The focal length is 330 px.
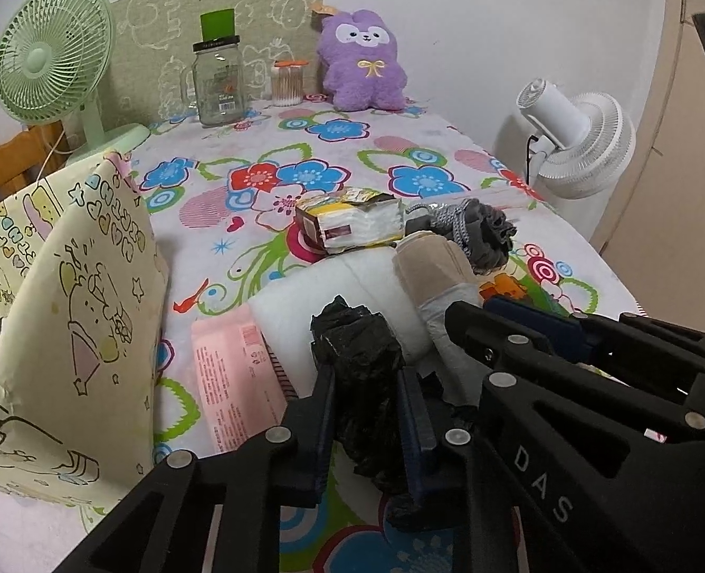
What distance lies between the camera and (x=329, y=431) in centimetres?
8.5

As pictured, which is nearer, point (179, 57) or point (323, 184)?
point (323, 184)

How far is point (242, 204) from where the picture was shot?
0.261 metres

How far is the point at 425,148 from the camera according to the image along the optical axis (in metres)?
0.355

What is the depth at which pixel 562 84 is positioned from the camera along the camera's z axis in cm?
61.2

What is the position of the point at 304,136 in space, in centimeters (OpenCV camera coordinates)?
(-6.2, -18.7, 37.4)

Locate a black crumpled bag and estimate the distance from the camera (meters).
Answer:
[361,359], 0.114 meters

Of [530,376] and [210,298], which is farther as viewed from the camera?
[210,298]

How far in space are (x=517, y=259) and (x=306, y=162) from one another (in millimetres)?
224

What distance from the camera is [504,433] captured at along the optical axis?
0.062 m

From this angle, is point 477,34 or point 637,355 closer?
point 637,355

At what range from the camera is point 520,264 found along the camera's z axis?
0.711 feet

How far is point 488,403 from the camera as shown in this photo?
69mm

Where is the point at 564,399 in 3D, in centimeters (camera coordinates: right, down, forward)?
(4.9, 2.6, 6.0)

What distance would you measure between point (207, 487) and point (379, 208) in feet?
0.503

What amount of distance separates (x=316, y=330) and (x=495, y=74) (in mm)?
765

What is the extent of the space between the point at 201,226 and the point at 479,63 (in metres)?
0.684

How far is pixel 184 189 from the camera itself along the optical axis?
286 millimetres
